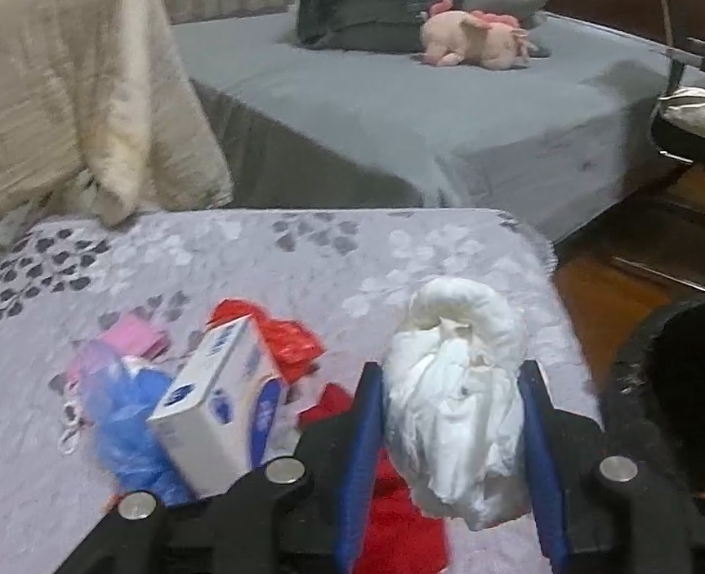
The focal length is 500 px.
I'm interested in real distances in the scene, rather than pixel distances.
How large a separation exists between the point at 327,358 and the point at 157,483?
166mm

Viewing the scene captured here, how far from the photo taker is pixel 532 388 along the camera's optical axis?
0.105m

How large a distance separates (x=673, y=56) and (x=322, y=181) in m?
0.843

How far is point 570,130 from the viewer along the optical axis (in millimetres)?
965

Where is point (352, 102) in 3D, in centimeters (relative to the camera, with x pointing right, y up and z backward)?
(-0.8, 35.4, -92.6)

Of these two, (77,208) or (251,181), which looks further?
(251,181)

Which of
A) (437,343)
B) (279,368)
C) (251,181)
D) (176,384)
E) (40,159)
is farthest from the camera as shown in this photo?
(251,181)

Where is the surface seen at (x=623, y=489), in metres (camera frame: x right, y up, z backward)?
(0.041, -0.033, -0.066)

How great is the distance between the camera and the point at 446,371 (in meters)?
0.112

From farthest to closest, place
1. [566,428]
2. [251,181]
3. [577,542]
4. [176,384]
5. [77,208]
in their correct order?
[251,181] > [77,208] > [176,384] > [566,428] > [577,542]

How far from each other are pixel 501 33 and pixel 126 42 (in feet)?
3.348

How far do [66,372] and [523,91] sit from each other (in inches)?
41.11

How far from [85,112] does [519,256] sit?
0.520 meters

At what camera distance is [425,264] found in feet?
1.461

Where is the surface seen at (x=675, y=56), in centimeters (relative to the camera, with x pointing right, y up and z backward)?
(71.9, 52.4, -87.5)

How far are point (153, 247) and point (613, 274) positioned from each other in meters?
1.172

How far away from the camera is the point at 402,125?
0.815 m

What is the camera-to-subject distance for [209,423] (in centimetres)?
20.8

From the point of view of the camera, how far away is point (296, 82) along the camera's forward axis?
1.074 m

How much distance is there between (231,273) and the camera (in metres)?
0.446

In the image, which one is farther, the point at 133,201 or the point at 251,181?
the point at 251,181

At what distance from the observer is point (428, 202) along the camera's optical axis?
715mm

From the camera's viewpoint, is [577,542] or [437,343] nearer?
[577,542]
